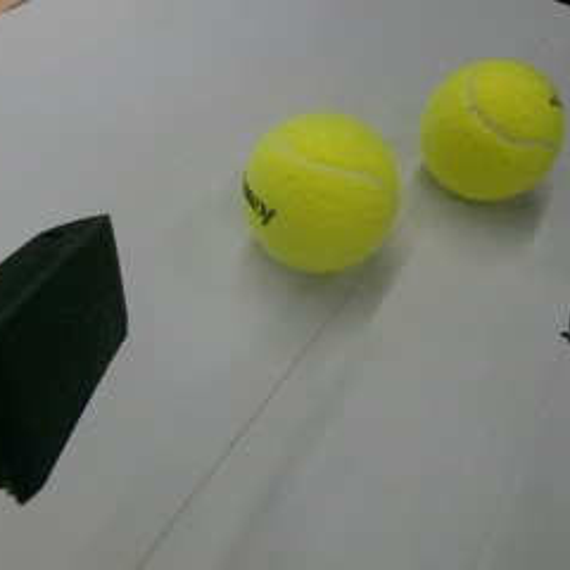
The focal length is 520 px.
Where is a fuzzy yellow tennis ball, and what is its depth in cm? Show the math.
Position in the image: (492, 119)
Edges: (421, 130), (564, 130)
Size in the image = 564 - 421 = 143 px
Actual size ≈ 6.3 cm
Depth = focal length · actual size / size in the image = 520 · 6.3 / 143 = 22.9 cm
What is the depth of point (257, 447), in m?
0.190
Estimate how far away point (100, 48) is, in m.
0.322
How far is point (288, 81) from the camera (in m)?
0.319
